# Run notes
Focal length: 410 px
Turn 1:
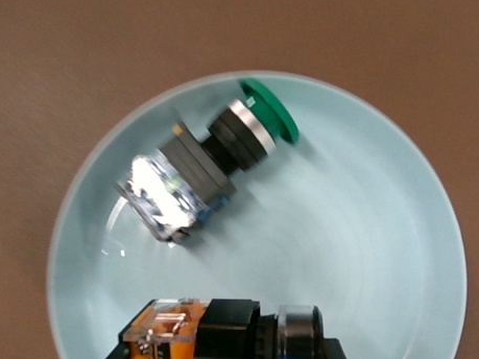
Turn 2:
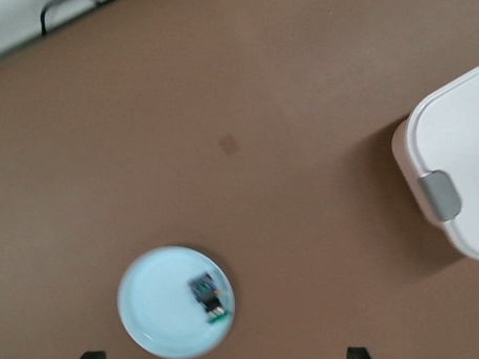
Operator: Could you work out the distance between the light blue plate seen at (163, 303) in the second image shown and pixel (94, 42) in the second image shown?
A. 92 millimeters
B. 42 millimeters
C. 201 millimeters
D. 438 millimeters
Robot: D. 438 millimeters
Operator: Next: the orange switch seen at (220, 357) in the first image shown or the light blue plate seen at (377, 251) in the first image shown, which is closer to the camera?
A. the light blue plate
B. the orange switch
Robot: B. the orange switch
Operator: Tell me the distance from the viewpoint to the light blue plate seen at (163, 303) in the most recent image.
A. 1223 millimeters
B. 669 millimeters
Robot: B. 669 millimeters
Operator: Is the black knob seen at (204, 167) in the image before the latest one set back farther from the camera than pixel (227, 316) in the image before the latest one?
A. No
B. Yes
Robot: B. Yes
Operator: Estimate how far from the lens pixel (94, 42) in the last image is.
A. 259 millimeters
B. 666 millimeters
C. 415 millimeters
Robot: B. 666 millimeters
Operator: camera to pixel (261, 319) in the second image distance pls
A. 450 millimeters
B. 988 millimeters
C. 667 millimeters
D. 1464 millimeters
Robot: C. 667 millimeters
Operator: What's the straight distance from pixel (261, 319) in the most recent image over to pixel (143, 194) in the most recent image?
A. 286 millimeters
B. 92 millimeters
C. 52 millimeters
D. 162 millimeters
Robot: A. 286 millimeters
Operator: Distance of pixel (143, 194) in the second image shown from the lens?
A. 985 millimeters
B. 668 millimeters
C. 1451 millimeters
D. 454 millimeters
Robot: B. 668 millimeters
